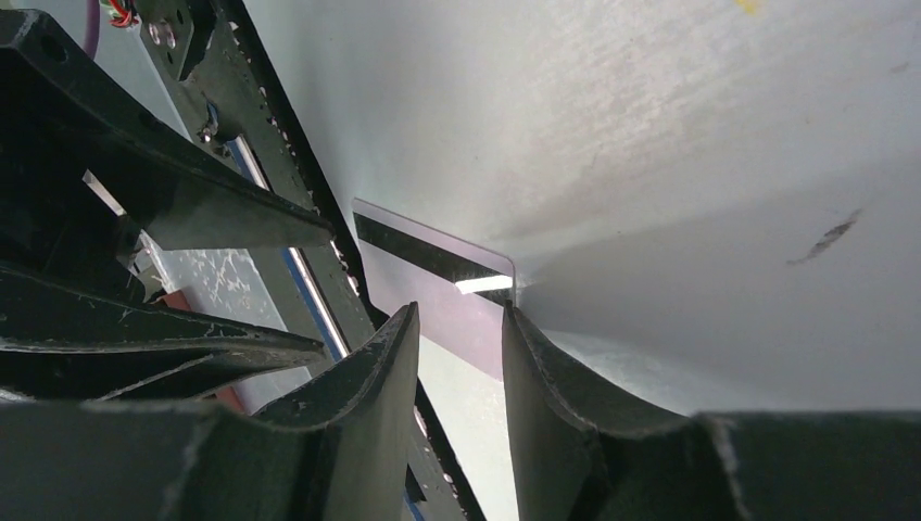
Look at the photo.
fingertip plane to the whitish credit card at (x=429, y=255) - 2.8 cm
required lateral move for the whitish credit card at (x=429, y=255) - Left
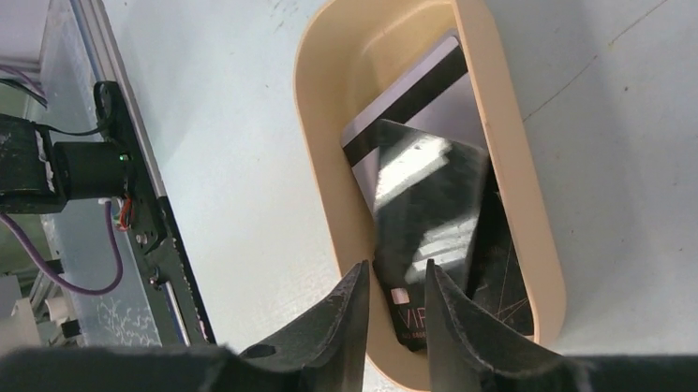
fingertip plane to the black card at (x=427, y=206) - 4.6 cm
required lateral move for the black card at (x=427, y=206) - Right
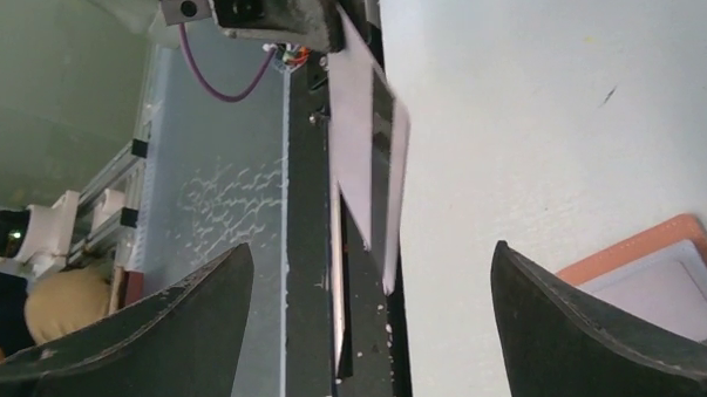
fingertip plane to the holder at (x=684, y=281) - 3.2 cm
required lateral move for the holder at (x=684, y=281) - Right
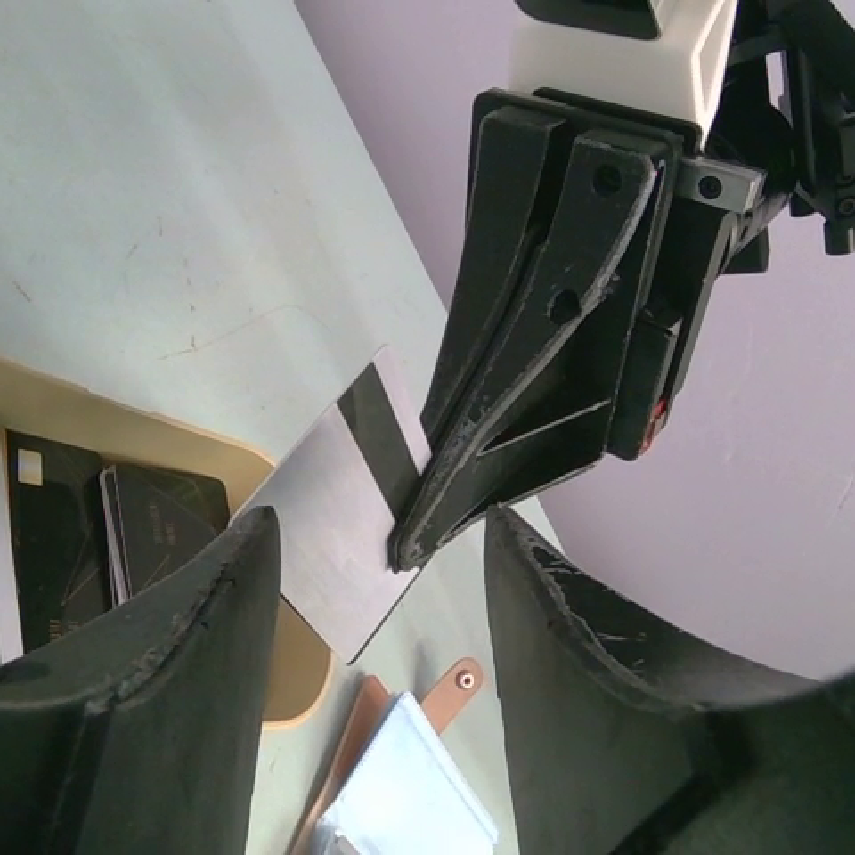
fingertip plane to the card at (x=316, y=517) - 1.6 cm
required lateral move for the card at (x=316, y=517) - Left
